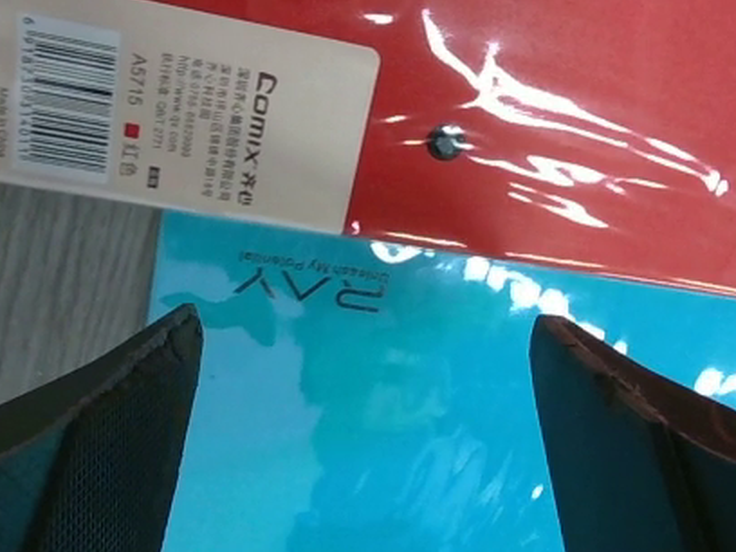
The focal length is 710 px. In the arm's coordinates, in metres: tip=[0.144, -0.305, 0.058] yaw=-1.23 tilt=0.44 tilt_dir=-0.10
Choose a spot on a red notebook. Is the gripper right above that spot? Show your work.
Red notebook: at (614, 36)
Spot straight below the gripper: (344, 233)
Offset right in the image ~ 0.054 m
Offset up in the image ~ 0.054 m
Image right, in the arm's axes = (cos(yaw), sin(yaw)) = (cos(-1.23), sin(-1.23)) = (0.334, -0.942)
Image up, in the arm's axes = (-sin(yaw), cos(yaw)) = (0.942, 0.334)
Move = offset right * image right + offset up * image up = 0.054 * (0.334, -0.942) + 0.054 * (0.942, 0.334) = (0.069, -0.033) m
Target = tip + move = (0.144, -0.305) + (0.069, -0.033) = (0.213, -0.338) m
Length of the move = sqrt(0.069**2 + (-0.033)**2) = 0.076 m
Lined up (within 0.02 m)? 0.076 >= 0.02, so no
